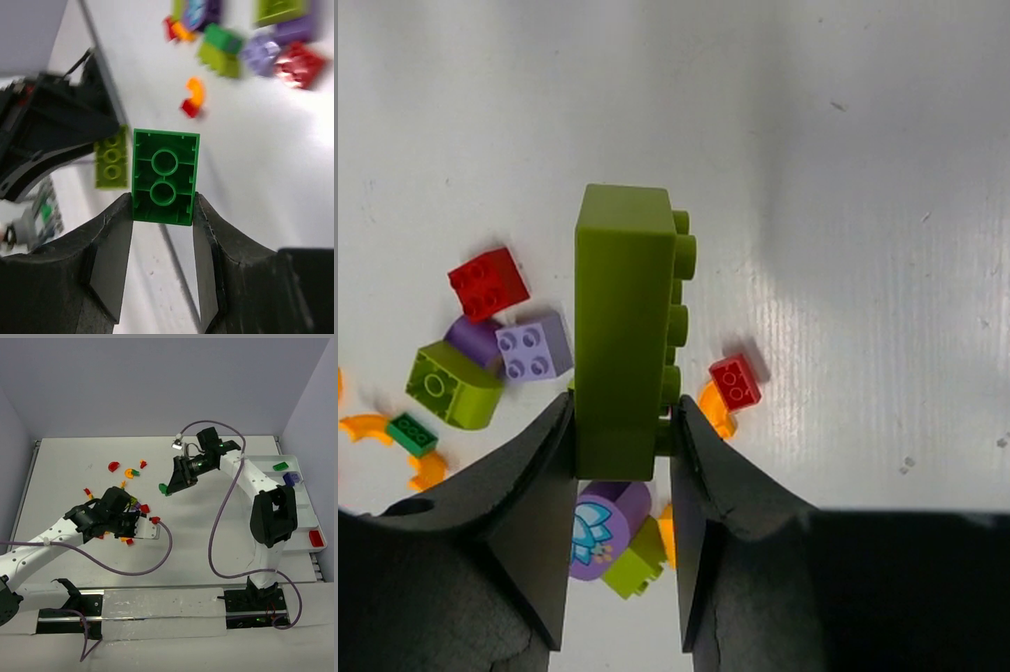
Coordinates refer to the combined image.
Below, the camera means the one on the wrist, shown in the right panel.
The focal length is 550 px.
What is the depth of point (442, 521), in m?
0.066
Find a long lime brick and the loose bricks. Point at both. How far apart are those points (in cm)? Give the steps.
Long lime brick: pixel (624, 329), depth: about 11.1 cm
Loose bricks: pixel (489, 356), depth: about 30.5 cm
Difference across the image: about 8.4 cm
Depth difference = 30.5 - 11.1 = 19.4 cm
Straight-line distance = sqrt(difference across the image^2 + depth difference^2) = sqrt(8.4^2 + 19.4^2) = 21.1 cm
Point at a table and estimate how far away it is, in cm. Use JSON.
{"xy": [902, 168], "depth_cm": 22.3}
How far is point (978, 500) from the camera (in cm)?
24.8
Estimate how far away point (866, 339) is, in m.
0.247
